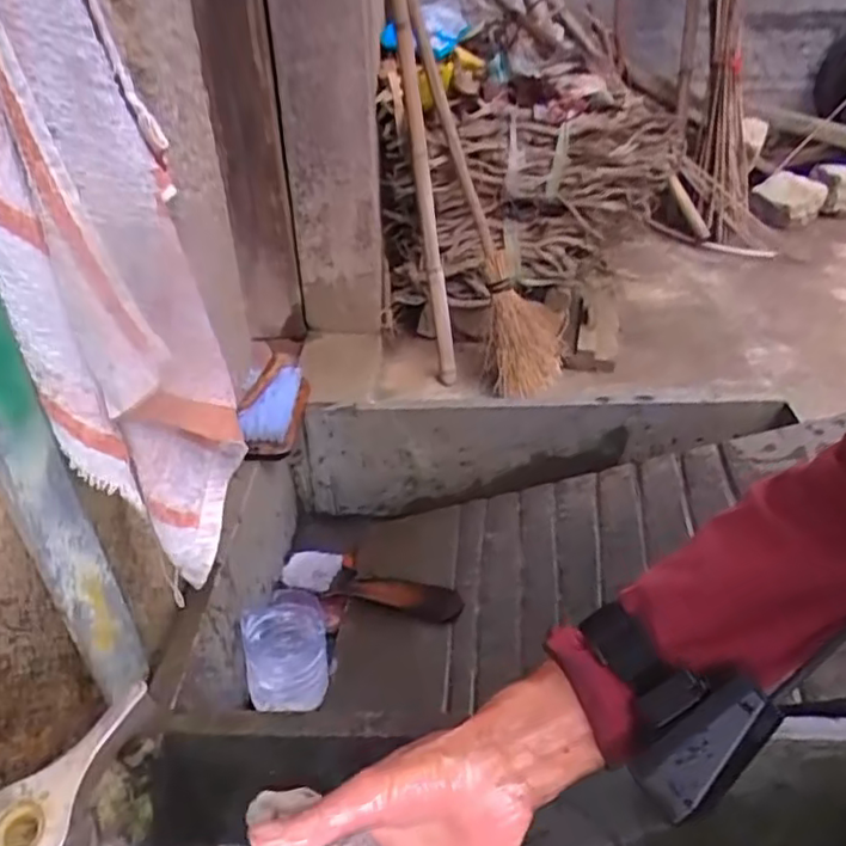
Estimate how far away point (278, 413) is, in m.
0.73
